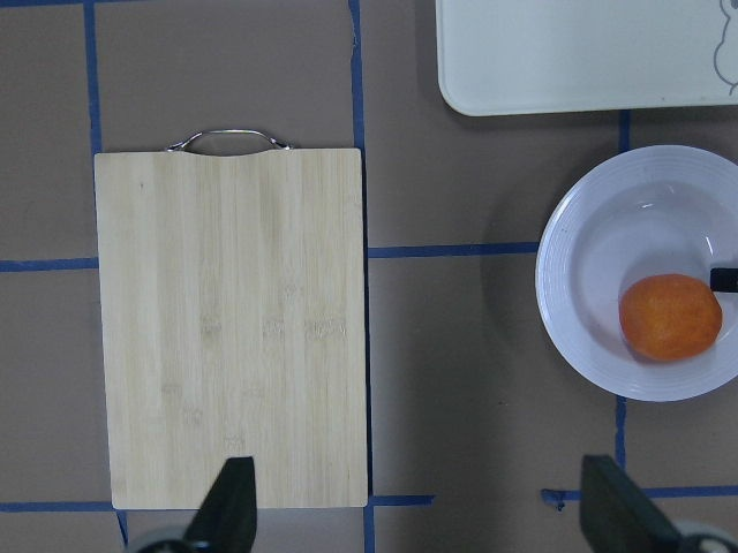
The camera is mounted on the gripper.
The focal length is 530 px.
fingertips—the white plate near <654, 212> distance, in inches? 16.4 in
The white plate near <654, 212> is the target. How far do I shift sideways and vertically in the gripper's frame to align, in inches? Right 9.5 in; up 3.2 in
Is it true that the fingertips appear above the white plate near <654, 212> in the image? No
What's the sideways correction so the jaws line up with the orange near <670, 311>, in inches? Right 9.0 in
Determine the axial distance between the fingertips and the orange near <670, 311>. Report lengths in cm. 27.1 cm
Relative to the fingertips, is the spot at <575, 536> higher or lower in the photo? Lower
